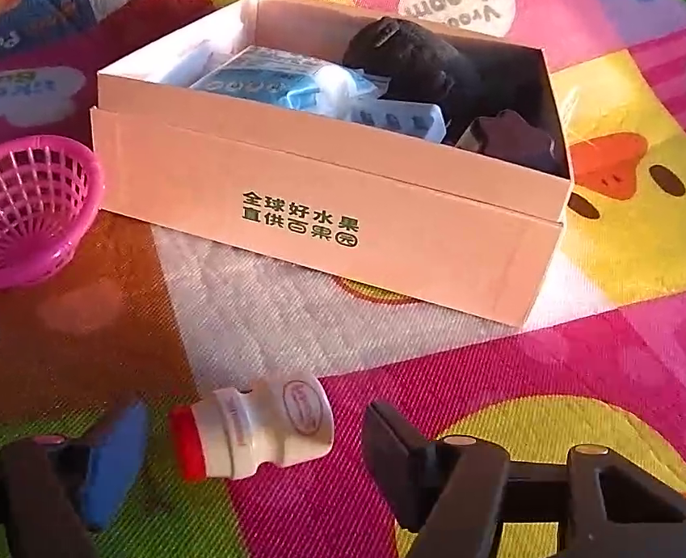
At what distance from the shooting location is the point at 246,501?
0.165m

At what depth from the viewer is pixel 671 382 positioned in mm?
234

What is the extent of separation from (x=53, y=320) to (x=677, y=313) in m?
0.289

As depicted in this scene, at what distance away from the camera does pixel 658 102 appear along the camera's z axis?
0.410 m

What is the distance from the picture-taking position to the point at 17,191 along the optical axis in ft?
0.729

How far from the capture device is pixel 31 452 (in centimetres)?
8.1

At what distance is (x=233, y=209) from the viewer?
246 mm

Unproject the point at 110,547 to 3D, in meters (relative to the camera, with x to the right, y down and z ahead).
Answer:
(-0.061, 0.074, 0.143)

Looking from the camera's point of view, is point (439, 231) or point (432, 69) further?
point (432, 69)

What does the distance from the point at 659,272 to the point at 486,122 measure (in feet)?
0.504

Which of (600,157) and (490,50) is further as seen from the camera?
(600,157)

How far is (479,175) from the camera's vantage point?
21.2 centimetres

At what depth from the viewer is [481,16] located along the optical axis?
1.351ft

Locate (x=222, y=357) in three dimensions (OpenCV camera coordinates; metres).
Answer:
(-0.042, 0.028, 0.210)

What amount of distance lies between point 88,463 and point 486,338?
0.179 m

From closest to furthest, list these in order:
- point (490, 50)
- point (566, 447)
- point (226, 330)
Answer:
point (566, 447) < point (226, 330) < point (490, 50)

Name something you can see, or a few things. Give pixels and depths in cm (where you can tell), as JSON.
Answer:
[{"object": "scoop", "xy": [14, 221], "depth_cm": 22.0}, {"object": "red cap", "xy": [188, 445]}]

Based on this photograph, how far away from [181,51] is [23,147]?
11.0 centimetres
